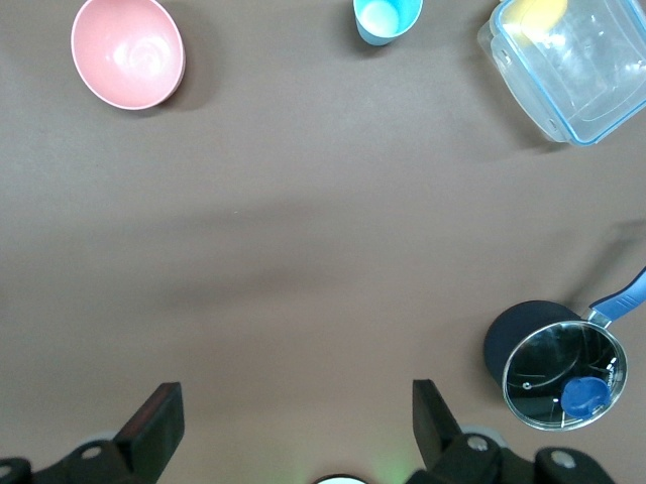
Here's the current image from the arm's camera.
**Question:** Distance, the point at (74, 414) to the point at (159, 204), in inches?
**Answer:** 15.9

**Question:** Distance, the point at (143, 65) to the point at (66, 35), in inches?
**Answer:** 4.5

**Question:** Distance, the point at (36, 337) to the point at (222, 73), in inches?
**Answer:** 20.2

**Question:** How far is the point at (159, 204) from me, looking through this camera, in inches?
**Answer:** 22.4

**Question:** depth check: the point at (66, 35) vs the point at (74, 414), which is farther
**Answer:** point at (74, 414)

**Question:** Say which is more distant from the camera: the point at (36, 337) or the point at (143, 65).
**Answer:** point at (36, 337)

